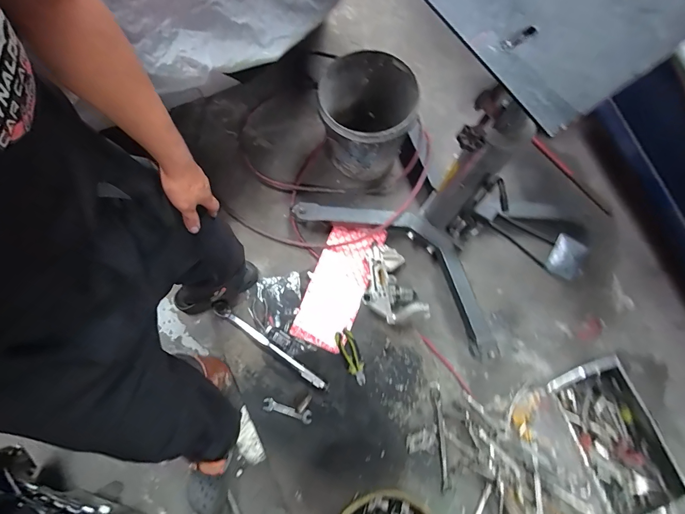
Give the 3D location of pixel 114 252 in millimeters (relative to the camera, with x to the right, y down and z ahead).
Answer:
(-293, -6, 461)

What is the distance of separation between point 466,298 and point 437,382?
283 mm

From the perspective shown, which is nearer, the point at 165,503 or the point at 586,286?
the point at 165,503

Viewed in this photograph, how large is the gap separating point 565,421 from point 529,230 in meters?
0.553

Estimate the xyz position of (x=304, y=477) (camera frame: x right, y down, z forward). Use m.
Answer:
(-0.114, 0.663, 1.078)

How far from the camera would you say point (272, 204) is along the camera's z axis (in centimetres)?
132.2

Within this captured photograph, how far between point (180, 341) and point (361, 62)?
1.081 meters

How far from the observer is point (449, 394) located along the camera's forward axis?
3.730 feet

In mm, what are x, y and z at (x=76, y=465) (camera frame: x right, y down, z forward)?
(-807, 630, 1085)

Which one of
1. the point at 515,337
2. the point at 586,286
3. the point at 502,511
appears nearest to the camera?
the point at 502,511

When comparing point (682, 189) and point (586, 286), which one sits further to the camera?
point (586, 286)

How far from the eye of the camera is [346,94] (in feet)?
4.074

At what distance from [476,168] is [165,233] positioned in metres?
0.691

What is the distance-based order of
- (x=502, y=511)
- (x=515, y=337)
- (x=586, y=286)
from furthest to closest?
(x=586, y=286), (x=515, y=337), (x=502, y=511)

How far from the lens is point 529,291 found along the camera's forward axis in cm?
123.9

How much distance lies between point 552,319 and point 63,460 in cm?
161.5

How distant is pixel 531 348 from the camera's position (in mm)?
1196

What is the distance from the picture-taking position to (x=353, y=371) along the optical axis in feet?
3.760

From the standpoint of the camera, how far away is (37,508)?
0.873m

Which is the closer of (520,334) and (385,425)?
(385,425)

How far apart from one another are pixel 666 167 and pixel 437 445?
107.3 centimetres

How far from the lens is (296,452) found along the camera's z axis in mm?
1096

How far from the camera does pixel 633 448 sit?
3.467 ft
